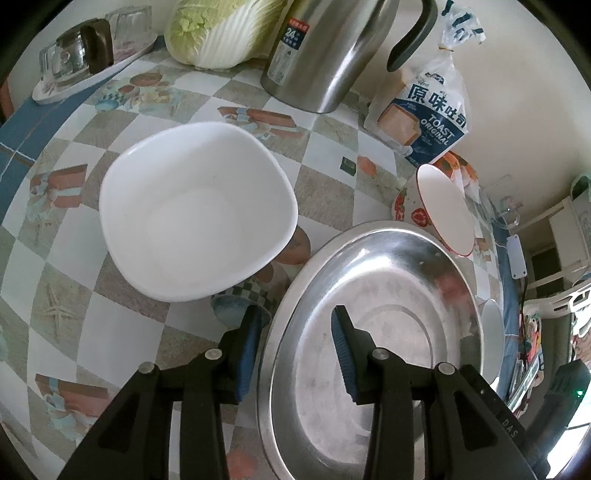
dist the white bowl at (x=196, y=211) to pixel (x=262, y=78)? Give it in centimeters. My estimate is 23 cm.
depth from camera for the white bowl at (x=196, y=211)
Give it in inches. 7 in from the camera.
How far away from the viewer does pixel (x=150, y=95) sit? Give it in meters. 0.19 m.
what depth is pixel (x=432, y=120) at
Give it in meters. The camera is 0.23 m from pixel (x=432, y=120).
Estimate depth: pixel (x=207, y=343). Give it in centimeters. 14 cm, roughly.
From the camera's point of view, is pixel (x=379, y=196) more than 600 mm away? no
